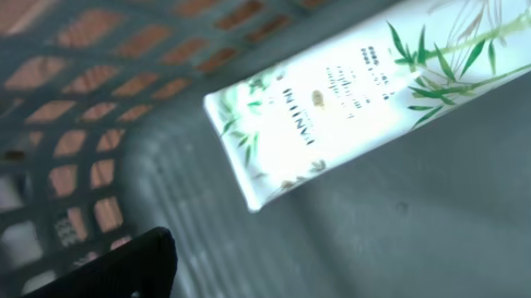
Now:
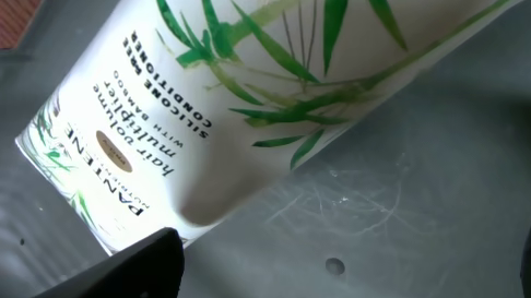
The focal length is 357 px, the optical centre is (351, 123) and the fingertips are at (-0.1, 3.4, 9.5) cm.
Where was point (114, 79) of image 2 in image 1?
[346, 64]
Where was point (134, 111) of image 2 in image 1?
[352, 81]
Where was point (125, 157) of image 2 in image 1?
[327, 106]
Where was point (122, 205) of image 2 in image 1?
[300, 137]
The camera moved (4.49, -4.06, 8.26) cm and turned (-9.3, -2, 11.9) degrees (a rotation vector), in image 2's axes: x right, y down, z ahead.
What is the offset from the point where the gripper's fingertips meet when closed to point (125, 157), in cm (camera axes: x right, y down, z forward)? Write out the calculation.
In image 1: (327, 106)
Lens distortion: small
Corrected for the turn = (327, 106) rotated by (9.3, 2, -11.9) degrees = (330, 52)
Parallax in x = 330 − 125 = 205 px
Pixels from centre = 330 − 351 = -21 px
Depth = (focal length × move right − pixels from centre × move ahead) / parallax = (357 × 4.49 − (-21) × 8.26) / 205 = (1602.93 − (-173.46)) / 205 = 1776.39 / 205 = 8.7 cm
Right of the camera = (x − centre x) × depth / focal length = (125 − 351) × 8.7 / 357 = -5.5 cm
Down from the camera = (y − centre y) × depth / focal length = (157 − 123) × 8.7 / 357 = 0.8 cm
From the fingertips = (right, down, depth) − fingertips = (-5.5, 0.8, 8.7) − (-0.1, 3.4, 9.5) = (-5.4, -2.6, -0.8) cm
Between the fingers? no
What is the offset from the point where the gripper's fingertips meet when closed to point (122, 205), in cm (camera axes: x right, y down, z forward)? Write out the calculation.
In image 1: (300, 137)
Lens distortion: small
Corrected for the turn = (300, 137) rotated by (9.3, 2, -11.9) degrees = (310, 88)
Parallax in x = 310 − 122 = 188 px
Pixels from centre = 310 − 351 = -41 px
Depth = (focal length × move right − pixels from centre × move ahead) / parallax = (357 × 4.49 − (-41) × 8.26) / 188 = (1602.93 − (-338.66)) / 188 = 1941.59 / 188 = 10.3 cm
Right of the camera = (x − centre x) × depth / focal length = (122 − 351) × 10.3 / 357 = -6.6 cm
Down from the camera = (y − centre y) × depth / focal length = (205 − 123) × 10.3 / 357 = 2.4 cm
From the fingertips = (right, down, depth) − fingertips = (-6.6, 2.4, 10.3) − (-0.1, 3.4, 9.5) = (-6.5, -1.0, 0.8) cm
Between the fingers? no
